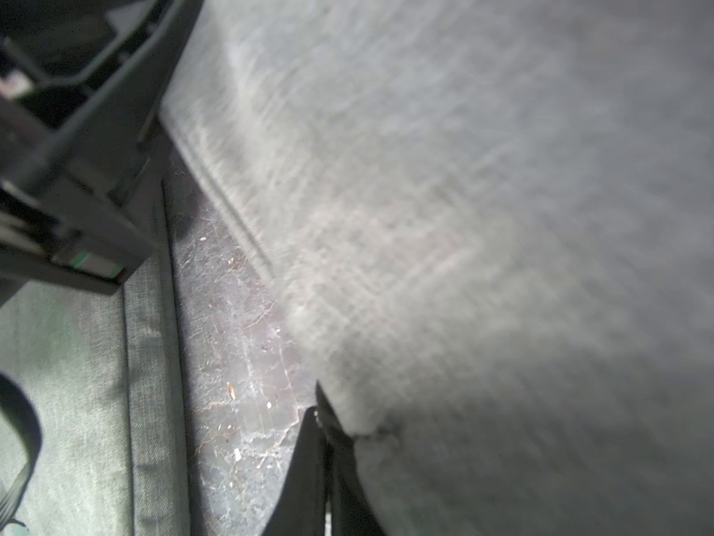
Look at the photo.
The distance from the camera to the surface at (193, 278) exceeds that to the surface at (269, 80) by 2.7 inches.
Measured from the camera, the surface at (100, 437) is 4.9 inches away.
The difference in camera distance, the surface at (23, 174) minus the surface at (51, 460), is -3.3 inches.
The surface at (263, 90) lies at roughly 3.0 inches from the camera.
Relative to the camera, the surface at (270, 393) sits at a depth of 4.6 inches.
